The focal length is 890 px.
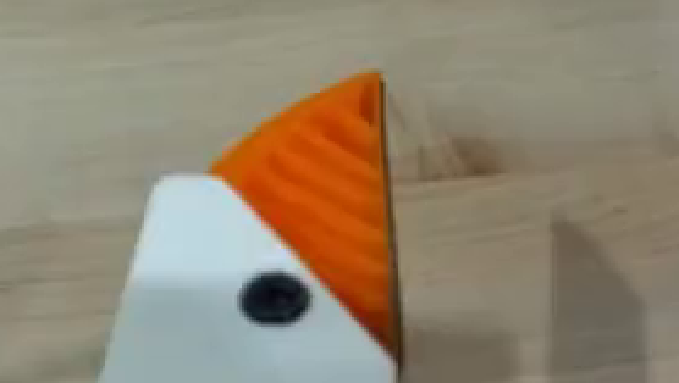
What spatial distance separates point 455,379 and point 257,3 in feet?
0.62

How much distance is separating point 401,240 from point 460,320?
0.145 feet

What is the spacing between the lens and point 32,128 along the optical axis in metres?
0.39

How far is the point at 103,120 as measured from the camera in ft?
1.28

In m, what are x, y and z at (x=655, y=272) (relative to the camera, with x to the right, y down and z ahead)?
(0.146, 0.037, 0.409)

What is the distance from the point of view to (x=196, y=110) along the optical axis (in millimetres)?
392

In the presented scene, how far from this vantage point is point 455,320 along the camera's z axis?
15.75 inches

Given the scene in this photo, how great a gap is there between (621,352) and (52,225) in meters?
0.26

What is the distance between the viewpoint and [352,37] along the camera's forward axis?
1.306 ft

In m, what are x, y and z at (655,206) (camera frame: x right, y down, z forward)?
(0.147, 0.007, 0.409)

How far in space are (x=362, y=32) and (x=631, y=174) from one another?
0.461 feet

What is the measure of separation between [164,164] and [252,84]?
0.170 feet

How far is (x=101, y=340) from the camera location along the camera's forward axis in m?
0.39

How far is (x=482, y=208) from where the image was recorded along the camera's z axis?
1.317 feet

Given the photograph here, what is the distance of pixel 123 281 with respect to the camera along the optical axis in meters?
0.39

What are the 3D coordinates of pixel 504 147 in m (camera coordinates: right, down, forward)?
(0.075, -0.020, 0.403)

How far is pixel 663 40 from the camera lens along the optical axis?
16.16 inches
